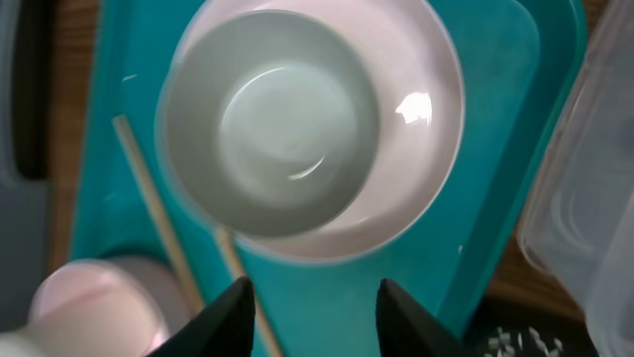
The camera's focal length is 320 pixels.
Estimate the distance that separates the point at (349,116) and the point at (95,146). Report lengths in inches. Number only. 8.0
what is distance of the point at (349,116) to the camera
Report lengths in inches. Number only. 7.9
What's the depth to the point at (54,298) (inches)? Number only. 9.4
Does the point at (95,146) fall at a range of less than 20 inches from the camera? yes
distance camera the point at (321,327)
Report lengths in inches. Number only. 9.2
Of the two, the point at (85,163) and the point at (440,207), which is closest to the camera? point at (440,207)
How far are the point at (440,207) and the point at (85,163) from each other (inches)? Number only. 10.5
